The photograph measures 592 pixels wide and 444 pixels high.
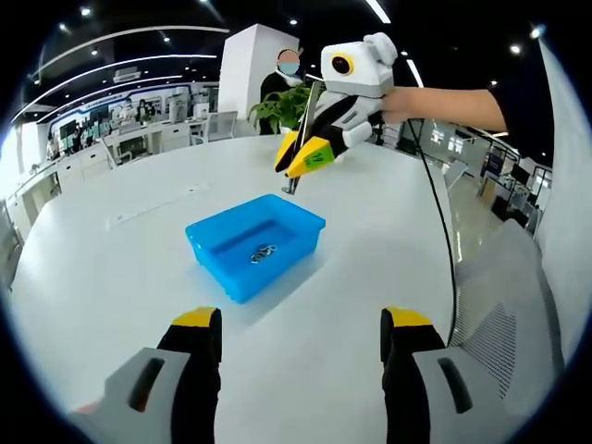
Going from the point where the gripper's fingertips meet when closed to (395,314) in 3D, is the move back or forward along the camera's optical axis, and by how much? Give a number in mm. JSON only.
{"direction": "back", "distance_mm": 25}

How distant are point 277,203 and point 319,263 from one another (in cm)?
12.5

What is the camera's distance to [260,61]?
2366mm

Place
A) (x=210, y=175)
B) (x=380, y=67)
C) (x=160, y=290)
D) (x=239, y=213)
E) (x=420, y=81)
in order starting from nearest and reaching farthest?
1. (x=380, y=67)
2. (x=160, y=290)
3. (x=239, y=213)
4. (x=210, y=175)
5. (x=420, y=81)

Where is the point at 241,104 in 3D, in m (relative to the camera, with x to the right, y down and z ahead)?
(-0.958, -1.967, 2.704)

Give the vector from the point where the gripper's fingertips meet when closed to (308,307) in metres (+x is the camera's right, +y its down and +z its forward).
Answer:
(0.007, 0.041, 0.101)

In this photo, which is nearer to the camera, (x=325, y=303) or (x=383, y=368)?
(x=383, y=368)

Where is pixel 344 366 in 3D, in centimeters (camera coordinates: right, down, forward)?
(4.5, 14.5, 15.5)

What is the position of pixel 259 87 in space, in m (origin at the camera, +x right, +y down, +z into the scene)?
(-0.673, -2.260, 2.644)

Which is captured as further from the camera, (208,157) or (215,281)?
(208,157)

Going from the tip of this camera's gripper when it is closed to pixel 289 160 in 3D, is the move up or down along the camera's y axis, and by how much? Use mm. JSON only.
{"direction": "up", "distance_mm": 123}

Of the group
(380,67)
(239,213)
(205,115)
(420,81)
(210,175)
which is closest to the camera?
(380,67)

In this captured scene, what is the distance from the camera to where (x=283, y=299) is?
0.733 ft

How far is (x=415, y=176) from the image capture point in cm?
85.4

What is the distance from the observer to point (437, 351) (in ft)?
0.173

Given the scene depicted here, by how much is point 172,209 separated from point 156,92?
601.3 centimetres

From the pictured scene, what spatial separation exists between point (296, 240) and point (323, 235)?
11.2cm

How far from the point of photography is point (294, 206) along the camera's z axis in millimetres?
314

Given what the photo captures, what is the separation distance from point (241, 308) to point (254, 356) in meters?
0.062

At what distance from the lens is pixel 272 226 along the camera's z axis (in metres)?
0.347

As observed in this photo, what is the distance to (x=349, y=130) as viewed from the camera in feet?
0.556

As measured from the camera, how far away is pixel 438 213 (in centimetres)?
50.5

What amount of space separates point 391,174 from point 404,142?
17.173 feet

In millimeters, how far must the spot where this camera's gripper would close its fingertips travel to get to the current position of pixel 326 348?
96

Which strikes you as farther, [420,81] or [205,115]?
[420,81]

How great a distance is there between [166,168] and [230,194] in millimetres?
363

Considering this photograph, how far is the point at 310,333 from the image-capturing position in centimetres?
18.7
